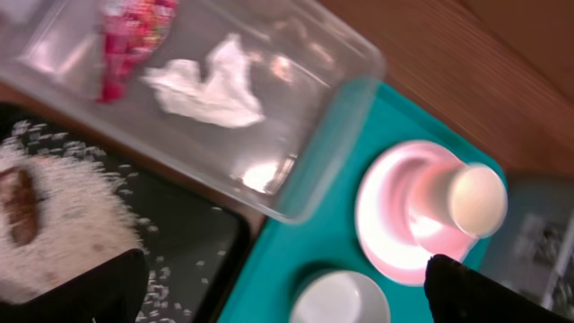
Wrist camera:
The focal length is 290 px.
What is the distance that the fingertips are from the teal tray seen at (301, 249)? Something like 10.7 inches.
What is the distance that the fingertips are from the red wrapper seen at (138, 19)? Something like 11.8 inches.
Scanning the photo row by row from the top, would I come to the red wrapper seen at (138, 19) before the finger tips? Yes.
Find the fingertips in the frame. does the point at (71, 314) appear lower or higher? The point at (71, 314) is lower in the frame.
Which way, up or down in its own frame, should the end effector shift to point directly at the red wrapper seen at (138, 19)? Move up.
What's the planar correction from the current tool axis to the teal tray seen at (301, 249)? It's 0.7 inches to the right and 7.1 inches down in the gripper's frame.
